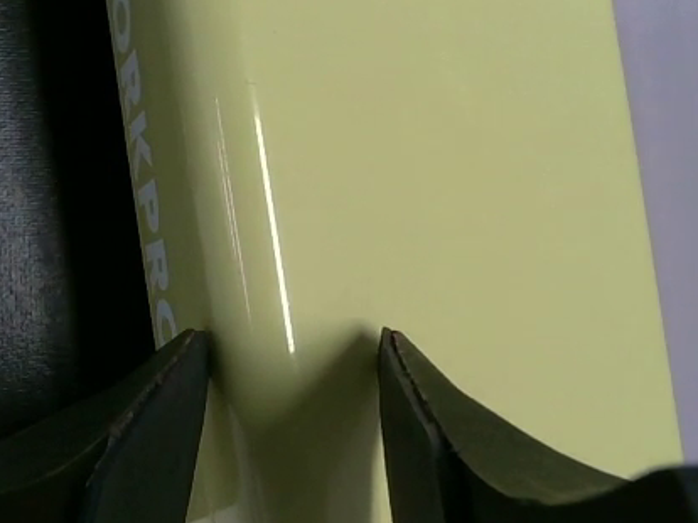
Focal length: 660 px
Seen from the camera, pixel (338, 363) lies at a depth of 5.8in.
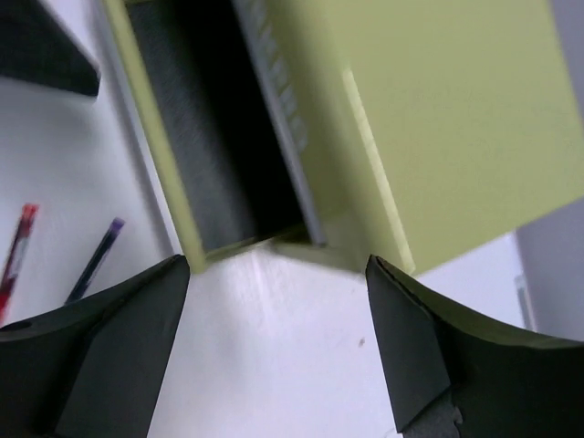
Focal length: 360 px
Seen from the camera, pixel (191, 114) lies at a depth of 13.0in.
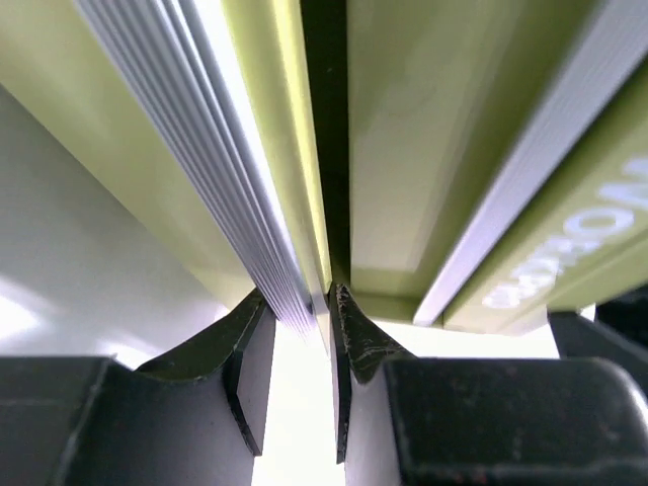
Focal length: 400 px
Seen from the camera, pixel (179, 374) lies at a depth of 2.6in.
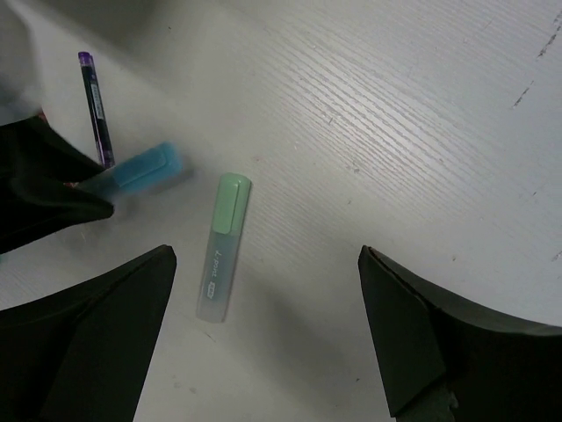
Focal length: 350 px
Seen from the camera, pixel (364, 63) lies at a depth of 9.5in.
